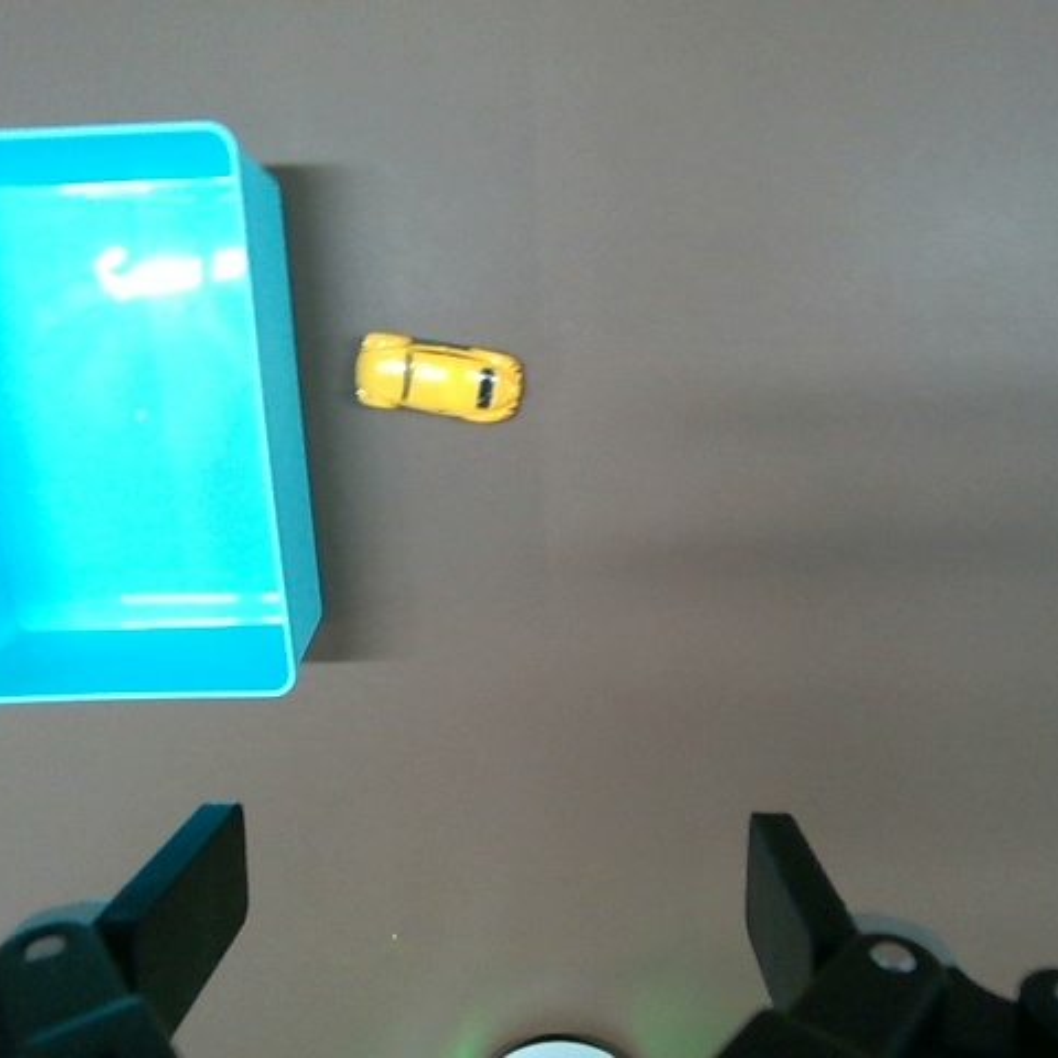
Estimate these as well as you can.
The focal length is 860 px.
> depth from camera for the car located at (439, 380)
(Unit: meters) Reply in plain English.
The z-distance from the camera to the car located at (439, 380) is 0.537 meters.
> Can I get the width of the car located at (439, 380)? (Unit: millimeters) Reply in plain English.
The true width of the car located at (439, 380) is 43 millimeters.
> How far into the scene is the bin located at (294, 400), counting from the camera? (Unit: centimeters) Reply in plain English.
The camera sees the bin located at (294, 400) at a depth of 55.0 centimeters.
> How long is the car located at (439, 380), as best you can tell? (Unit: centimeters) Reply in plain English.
The real-world length of the car located at (439, 380) comes to approximately 10.8 centimeters.
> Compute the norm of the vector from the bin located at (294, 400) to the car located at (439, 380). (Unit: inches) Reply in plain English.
Measured point to point, the bin located at (294, 400) and the car located at (439, 380) are 3.8 inches apart.
